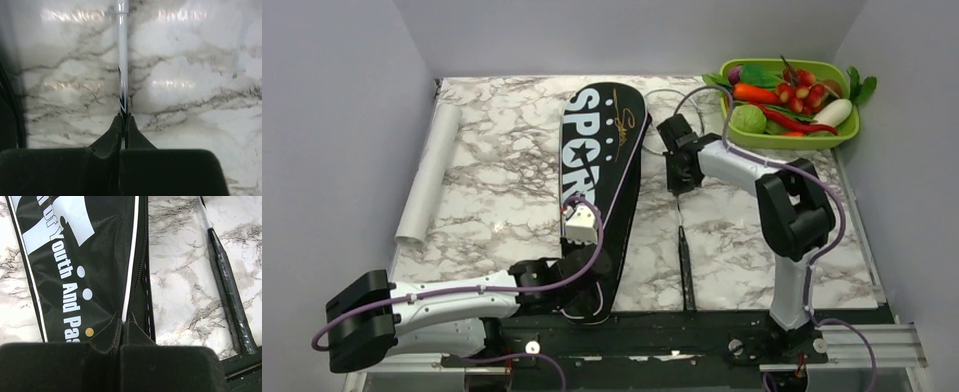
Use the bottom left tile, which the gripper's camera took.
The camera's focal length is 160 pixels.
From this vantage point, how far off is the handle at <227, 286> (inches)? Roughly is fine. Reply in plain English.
The handle at <227, 286> has a depth from the camera of 10 in.

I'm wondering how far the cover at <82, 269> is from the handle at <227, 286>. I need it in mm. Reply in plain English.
distance from the handle at <227, 286> to the cover at <82, 269> is roughly 220 mm

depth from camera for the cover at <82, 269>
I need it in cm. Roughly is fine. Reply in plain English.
The estimated depth of the cover at <82, 269> from the camera is 16 cm.

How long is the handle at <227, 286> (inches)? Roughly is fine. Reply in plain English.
Tip to tip, the handle at <227, 286> measures about 8 in.

